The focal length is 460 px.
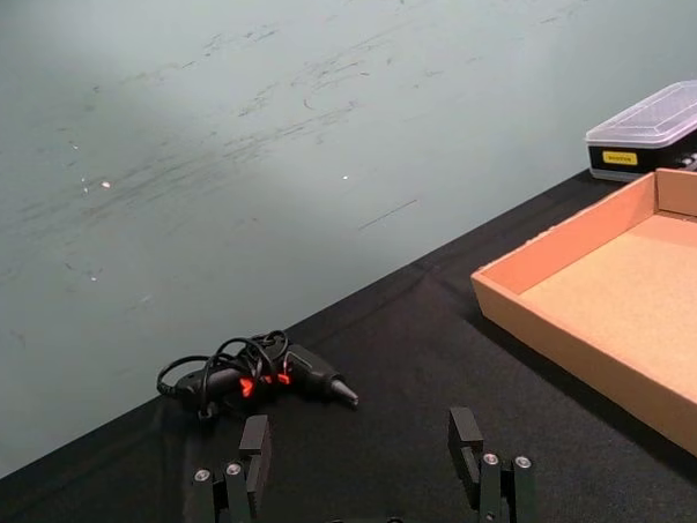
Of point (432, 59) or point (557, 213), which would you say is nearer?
point (557, 213)

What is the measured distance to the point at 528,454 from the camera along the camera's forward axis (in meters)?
0.25

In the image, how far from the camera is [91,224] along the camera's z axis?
0.62 m

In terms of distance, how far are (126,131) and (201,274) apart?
8.93 inches

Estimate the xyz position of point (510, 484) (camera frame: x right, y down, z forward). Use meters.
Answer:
(0.048, 0.066, 0.136)

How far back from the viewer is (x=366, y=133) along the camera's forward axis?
0.70 meters

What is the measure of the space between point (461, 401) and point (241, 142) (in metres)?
0.49

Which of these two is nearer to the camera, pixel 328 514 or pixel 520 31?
pixel 328 514

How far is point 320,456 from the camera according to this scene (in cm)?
30.1

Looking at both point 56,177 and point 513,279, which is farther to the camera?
point 56,177

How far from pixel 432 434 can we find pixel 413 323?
0.12 meters

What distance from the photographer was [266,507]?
0.28m

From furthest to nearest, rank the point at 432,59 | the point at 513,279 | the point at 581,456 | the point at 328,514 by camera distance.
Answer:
the point at 432,59 > the point at 513,279 > the point at 328,514 > the point at 581,456

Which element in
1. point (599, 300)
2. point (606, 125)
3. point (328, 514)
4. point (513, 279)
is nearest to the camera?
point (328, 514)

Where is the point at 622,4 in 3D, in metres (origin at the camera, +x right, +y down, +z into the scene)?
(0.470, -0.442, 0.768)

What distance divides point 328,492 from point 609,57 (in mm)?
863

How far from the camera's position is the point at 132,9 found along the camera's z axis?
556mm

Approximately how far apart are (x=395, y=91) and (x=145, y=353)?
560 millimetres

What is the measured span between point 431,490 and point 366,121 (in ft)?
1.83

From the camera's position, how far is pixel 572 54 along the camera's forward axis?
30.34 inches

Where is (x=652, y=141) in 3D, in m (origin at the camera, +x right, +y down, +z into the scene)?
(0.284, -0.113, 0.423)

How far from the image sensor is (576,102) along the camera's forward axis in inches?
31.63

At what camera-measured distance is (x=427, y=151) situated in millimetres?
743
